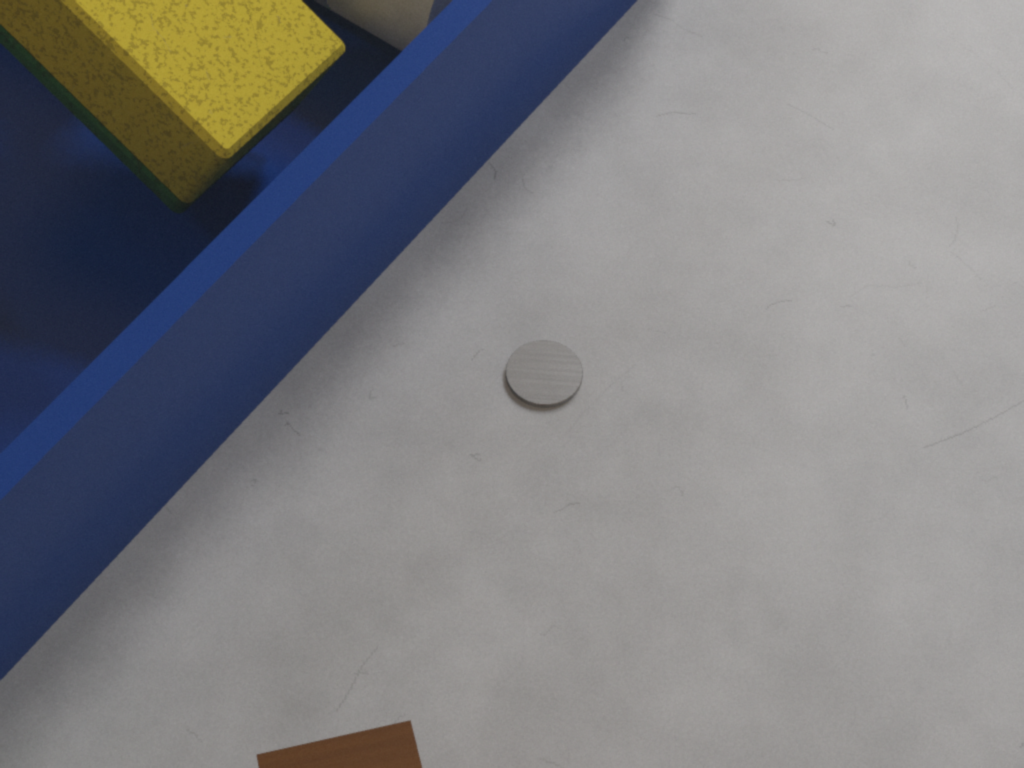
sensor-to-coin @ column 544, row 373 distance: 67.1 centimetres
estimated depth of the point at column 488, row 299: 68.7 centimetres
the point at column 9, row 666 camera distance: 61.5 centimetres
extra camera distance the point at column 234, row 203 compared to the point at column 2, row 590: 11.4 centimetres
the point at column 278, row 157 depth estimate: 71.1 centimetres
the point at column 310, row 5 depth estimate: 74.5 centimetres
true distance the point at column 2, row 590 to the coin @ column 544, row 373: 17.5 centimetres
